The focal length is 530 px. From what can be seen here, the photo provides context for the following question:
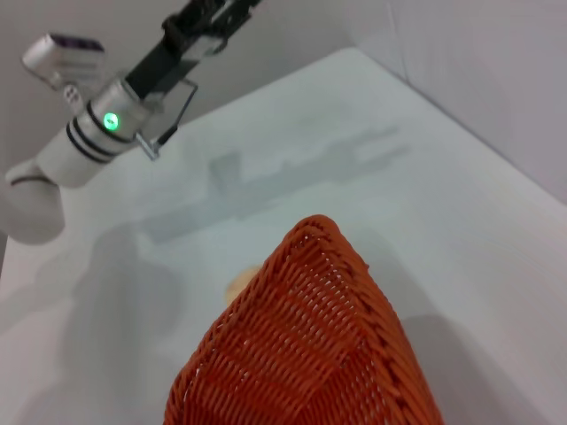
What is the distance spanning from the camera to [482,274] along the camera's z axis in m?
0.458

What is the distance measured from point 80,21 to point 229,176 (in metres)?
0.371

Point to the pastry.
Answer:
[237, 282]

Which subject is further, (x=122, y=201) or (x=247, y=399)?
(x=122, y=201)

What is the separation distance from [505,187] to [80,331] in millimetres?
462

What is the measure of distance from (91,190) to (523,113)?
59.1 cm

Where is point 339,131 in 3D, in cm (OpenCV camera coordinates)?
(6.4, -10.6, 68.6)

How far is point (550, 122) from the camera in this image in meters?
0.439

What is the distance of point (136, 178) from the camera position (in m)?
0.774

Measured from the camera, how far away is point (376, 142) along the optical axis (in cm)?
64.2

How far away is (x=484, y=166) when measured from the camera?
550 millimetres

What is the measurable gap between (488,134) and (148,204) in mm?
429

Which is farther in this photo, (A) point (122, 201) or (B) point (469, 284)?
(A) point (122, 201)

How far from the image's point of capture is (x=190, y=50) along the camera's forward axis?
567mm

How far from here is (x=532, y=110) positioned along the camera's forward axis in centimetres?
45.7

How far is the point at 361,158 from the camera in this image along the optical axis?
2.072ft

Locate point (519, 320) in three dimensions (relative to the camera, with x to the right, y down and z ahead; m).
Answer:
(0.177, 0.083, 0.416)

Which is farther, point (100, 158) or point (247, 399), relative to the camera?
point (100, 158)
